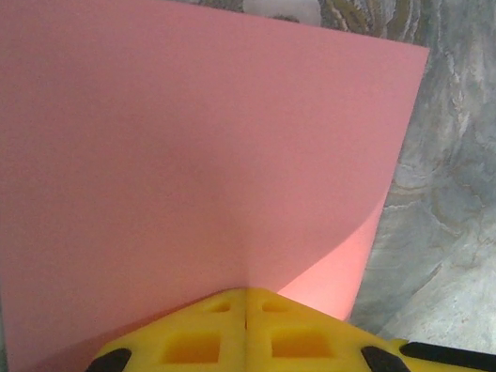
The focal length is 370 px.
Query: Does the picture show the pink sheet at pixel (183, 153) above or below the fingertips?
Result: The pink sheet at pixel (183, 153) appears above the fingertips in the picture.
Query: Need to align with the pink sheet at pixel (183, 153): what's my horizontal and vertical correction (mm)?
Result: You'd go 11 mm left and 45 mm up.
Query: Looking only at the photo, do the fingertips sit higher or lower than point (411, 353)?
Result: In the photo, the fingertips appear higher than point (411, 353).
